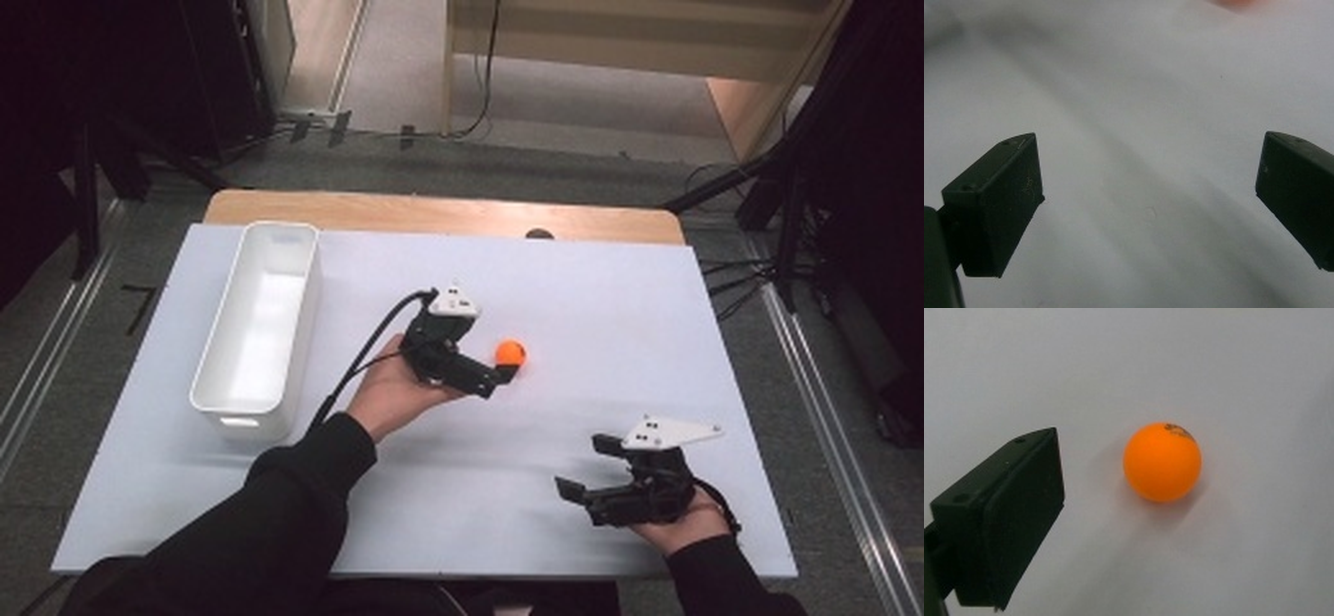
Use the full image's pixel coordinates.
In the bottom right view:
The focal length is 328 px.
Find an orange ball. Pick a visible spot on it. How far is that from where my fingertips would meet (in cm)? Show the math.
Where the fingertips would meet: pixel (1204, 459), depth ≈ 11.4 cm
Orange ball: pixel (1163, 462), depth ≈ 15.5 cm
Forward = object depth − fingertip depth = 15.5 − 11.4 = 4.1 cm
Right of the fingertips ≈ -1.6 cm
Down from the fingertips ≈ 0.4 cm
Distance = √(forward² + right² + down²) = √(4.1² + (-1.6)² + 0.4²) = 4.4 cm
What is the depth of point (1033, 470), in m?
0.080
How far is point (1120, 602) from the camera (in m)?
0.146
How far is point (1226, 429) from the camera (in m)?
0.216
